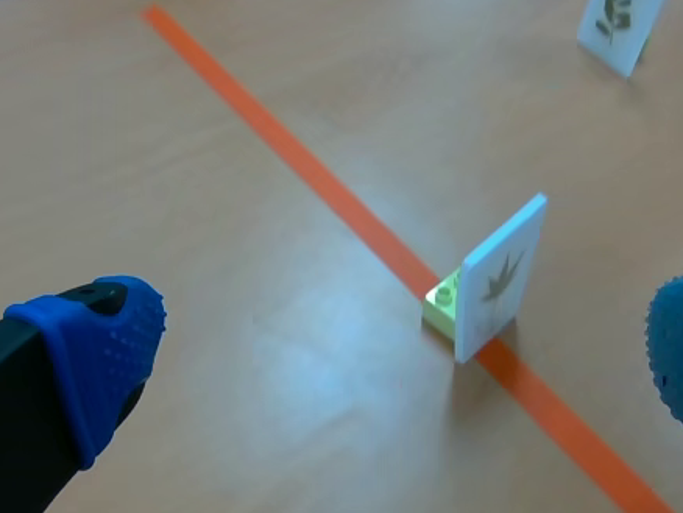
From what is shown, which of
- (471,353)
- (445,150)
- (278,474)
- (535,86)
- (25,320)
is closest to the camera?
(25,320)

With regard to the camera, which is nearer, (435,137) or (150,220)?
(150,220)

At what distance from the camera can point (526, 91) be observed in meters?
0.46

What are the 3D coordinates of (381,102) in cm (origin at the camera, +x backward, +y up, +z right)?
(-44.6, 11.1, 2.9)

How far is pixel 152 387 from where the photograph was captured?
0.32m

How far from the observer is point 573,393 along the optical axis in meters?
0.32

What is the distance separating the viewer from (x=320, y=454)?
29.8 centimetres

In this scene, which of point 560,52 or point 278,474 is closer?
point 278,474

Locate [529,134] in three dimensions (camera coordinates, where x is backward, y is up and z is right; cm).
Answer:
(-42.8, 8.5, 13.2)

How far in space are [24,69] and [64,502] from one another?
1.095 feet

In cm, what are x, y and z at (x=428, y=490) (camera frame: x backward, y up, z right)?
(-28.8, -11.2, 4.1)

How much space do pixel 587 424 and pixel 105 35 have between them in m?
0.45

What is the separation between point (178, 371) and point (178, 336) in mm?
22

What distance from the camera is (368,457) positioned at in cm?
29.7

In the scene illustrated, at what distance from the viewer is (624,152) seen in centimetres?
42.1

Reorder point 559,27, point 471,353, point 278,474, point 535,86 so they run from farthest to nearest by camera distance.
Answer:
1. point 559,27
2. point 535,86
3. point 471,353
4. point 278,474

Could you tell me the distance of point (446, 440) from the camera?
0.30 metres

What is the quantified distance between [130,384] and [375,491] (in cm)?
21.3

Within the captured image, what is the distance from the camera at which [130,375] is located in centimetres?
10.2

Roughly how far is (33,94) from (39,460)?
1.427ft

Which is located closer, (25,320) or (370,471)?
(25,320)

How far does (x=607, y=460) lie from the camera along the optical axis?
296 mm

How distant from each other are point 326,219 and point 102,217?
0.14 meters
